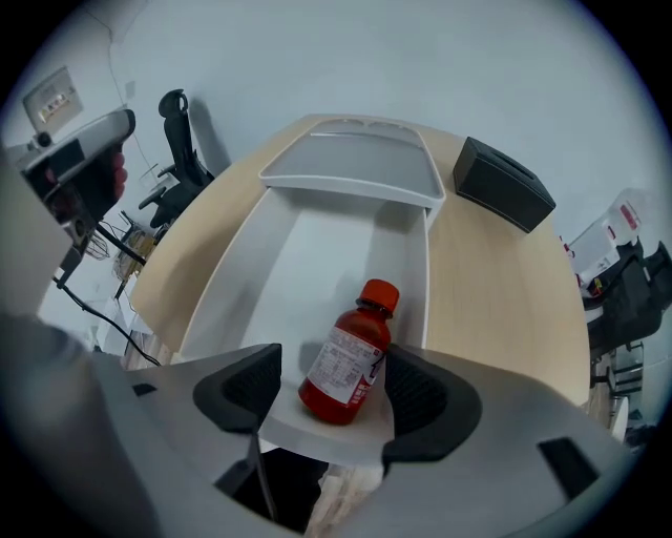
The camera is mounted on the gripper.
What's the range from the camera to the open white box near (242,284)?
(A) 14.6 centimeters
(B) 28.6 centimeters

(A) 14.6 centimeters

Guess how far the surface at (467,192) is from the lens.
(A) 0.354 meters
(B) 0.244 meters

(B) 0.244 meters

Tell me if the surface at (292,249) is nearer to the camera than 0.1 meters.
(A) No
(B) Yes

(A) No

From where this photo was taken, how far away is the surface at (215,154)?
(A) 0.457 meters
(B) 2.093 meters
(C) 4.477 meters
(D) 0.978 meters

(D) 0.978 meters

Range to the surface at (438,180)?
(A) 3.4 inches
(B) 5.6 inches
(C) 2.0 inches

(B) 5.6 inches

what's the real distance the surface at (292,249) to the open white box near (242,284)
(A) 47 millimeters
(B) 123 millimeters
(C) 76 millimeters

(C) 76 millimeters

